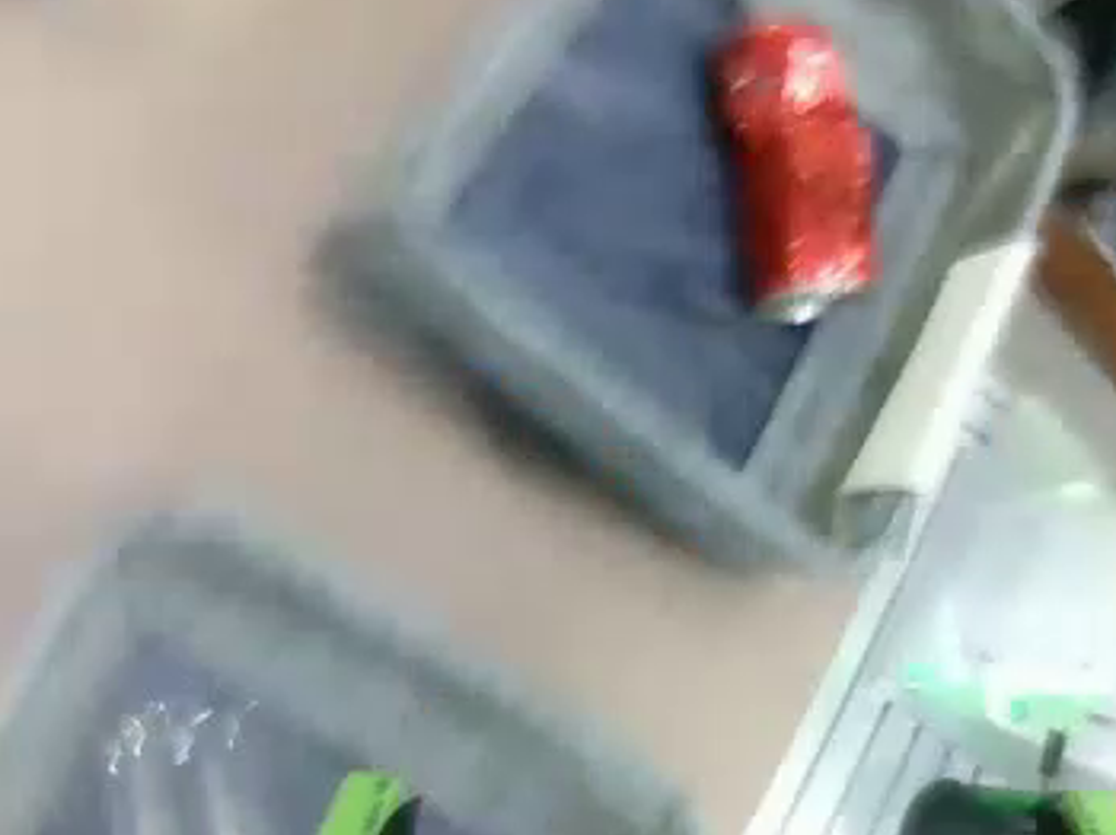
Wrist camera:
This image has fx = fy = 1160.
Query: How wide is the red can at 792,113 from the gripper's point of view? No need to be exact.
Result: Probably around 6 centimeters.
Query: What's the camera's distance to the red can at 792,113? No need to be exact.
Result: It's 47 centimeters away.
